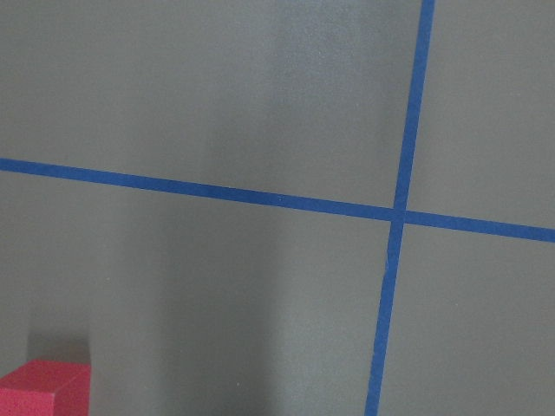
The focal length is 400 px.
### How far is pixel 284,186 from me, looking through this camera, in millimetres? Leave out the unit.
318

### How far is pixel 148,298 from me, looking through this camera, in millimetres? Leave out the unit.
325

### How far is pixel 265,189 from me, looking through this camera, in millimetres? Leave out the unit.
319

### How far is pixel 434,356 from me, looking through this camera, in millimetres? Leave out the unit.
316

